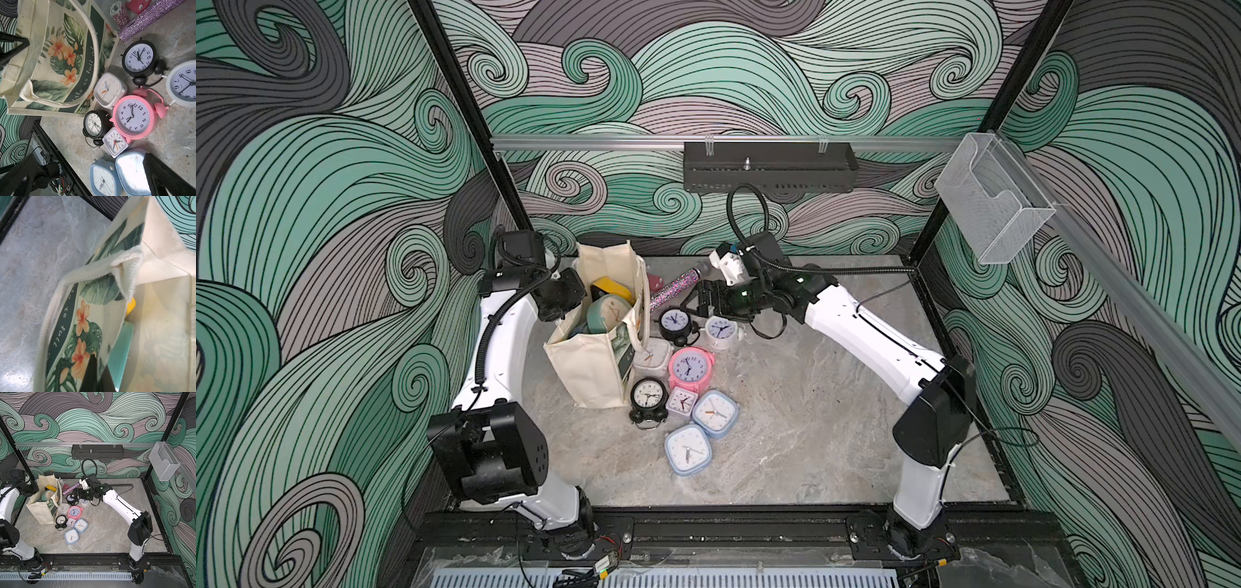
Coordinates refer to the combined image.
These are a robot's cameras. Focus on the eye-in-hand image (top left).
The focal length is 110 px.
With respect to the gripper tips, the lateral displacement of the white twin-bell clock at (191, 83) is 20.6 centimeters right.
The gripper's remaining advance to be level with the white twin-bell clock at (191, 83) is 14.8 centimeters.
